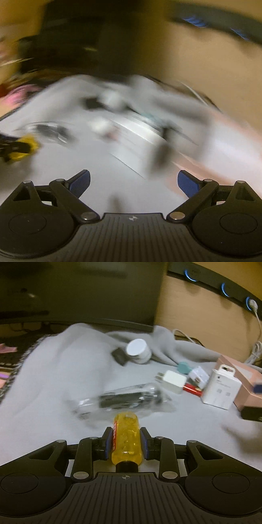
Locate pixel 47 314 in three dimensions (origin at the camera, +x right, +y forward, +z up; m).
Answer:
(-0.242, 0.347, 0.230)

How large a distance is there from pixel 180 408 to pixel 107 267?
0.395m

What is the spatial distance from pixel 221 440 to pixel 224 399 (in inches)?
4.10

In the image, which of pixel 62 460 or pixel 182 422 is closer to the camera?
pixel 62 460

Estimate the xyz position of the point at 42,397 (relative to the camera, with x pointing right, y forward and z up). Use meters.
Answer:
(-0.124, 0.187, -0.006)

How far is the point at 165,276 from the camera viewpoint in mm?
411

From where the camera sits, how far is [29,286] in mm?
295

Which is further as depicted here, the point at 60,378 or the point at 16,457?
the point at 60,378

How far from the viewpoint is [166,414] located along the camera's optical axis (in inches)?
8.87

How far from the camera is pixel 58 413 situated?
17.4 centimetres

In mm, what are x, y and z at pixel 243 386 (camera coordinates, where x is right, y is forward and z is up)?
(265, 283, 18)

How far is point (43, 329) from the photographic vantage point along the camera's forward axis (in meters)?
0.419

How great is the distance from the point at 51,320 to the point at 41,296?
0.091 m

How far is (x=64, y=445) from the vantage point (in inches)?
3.38

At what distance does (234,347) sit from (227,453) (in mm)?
546

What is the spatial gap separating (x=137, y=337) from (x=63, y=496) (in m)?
0.396

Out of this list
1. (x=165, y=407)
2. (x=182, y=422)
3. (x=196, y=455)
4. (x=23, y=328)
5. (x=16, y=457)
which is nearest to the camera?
(x=196, y=455)

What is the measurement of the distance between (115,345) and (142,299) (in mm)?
145

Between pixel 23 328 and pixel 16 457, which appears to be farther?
pixel 23 328

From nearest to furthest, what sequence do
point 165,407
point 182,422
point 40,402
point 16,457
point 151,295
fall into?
point 16,457, point 40,402, point 182,422, point 165,407, point 151,295

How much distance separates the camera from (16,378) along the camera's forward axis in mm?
199

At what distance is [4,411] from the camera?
0.148 metres

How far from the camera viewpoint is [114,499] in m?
0.047
